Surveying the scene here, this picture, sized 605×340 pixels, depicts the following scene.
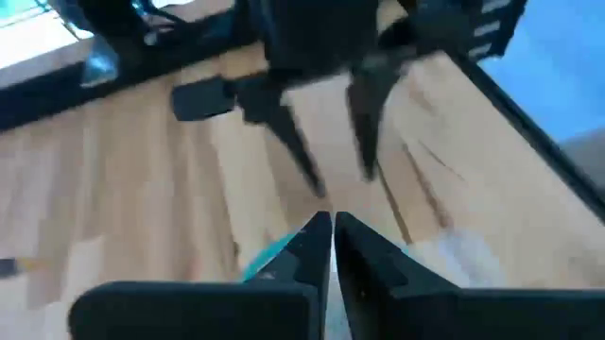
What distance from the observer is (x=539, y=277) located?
9.76 inches

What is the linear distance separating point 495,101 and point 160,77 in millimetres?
457

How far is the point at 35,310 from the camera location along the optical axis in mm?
298

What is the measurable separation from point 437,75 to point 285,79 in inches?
10.06

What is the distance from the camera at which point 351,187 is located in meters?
0.307

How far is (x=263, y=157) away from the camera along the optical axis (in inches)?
13.84

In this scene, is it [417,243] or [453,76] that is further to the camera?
[453,76]

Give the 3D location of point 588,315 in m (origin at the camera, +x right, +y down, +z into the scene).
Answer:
(0.032, 0.016, 0.034)

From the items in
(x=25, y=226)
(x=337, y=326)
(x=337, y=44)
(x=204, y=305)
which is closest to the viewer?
(x=204, y=305)

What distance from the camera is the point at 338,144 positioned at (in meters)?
0.337

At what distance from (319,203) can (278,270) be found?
0.242 metres

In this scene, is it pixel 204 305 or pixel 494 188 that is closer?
pixel 204 305

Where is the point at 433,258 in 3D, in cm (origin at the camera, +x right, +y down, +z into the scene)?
(11.0, 7.3, 26.1)

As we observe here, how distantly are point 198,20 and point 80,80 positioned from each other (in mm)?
208

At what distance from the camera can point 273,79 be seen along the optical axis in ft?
0.670

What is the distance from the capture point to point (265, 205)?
1.038 ft

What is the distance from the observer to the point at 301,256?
0.230 feet

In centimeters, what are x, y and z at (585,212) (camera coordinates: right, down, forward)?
(24.4, 3.4, 26.4)

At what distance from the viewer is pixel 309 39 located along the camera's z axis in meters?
0.164

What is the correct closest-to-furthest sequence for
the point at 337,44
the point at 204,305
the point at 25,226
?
the point at 204,305, the point at 337,44, the point at 25,226

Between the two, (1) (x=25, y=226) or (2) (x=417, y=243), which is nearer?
(2) (x=417, y=243)

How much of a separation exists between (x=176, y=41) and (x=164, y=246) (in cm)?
29.5

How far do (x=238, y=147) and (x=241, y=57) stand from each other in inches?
6.18
